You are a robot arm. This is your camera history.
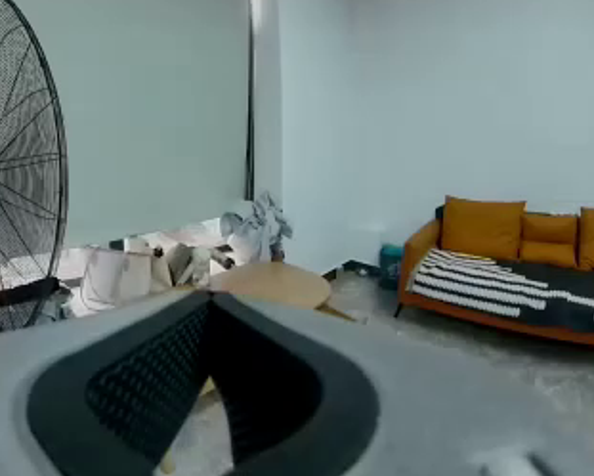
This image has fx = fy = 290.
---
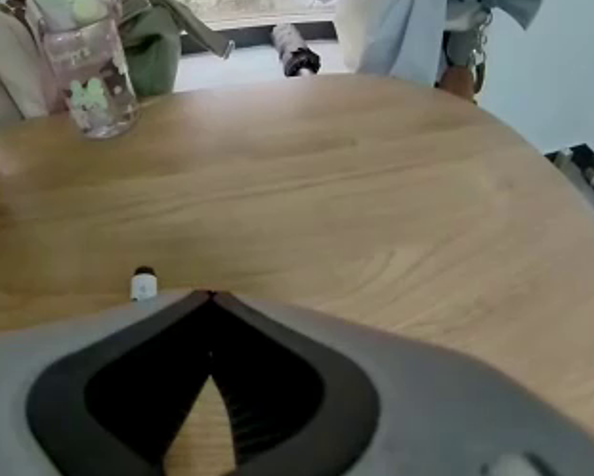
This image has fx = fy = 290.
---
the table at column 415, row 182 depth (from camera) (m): 0.26
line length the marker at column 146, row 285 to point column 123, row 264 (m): 0.04
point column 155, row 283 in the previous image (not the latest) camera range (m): 1.18
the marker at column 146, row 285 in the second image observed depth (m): 0.17
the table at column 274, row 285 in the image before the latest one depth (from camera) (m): 1.36
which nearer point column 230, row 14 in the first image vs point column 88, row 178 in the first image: point column 88, row 178 in the first image
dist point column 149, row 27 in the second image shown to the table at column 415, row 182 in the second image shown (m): 0.35
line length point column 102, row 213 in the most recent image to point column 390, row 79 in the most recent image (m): 0.40
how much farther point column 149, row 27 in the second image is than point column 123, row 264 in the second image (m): 0.07
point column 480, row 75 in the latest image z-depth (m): 0.44
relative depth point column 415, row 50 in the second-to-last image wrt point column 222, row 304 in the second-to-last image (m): 1.79
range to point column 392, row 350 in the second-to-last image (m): 0.09
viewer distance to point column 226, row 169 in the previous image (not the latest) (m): 1.65
